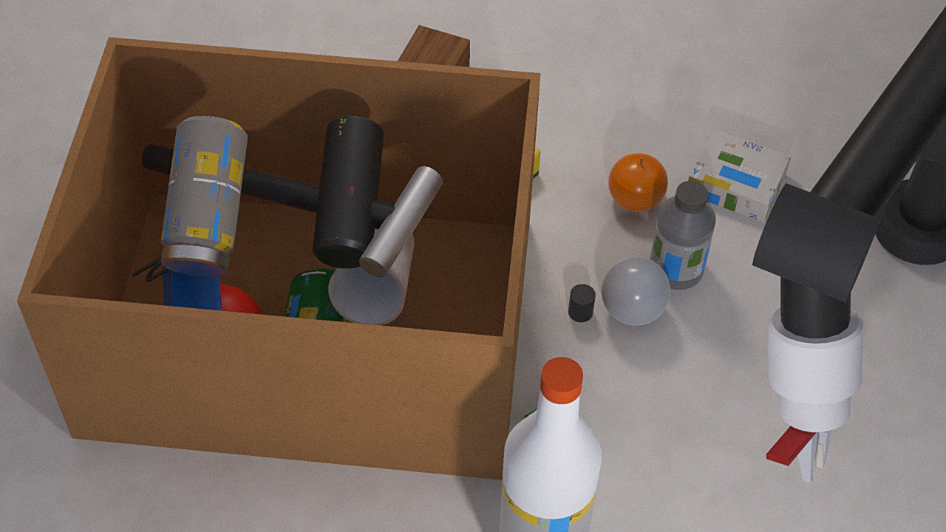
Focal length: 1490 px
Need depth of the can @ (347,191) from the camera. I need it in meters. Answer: 1.31 m
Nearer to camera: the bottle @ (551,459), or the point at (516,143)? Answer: the bottle @ (551,459)
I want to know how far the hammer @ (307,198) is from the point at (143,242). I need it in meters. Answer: 0.25 m
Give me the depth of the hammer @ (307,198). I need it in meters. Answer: 1.34 m
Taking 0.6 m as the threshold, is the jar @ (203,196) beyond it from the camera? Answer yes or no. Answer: yes
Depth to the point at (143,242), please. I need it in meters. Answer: 1.50 m
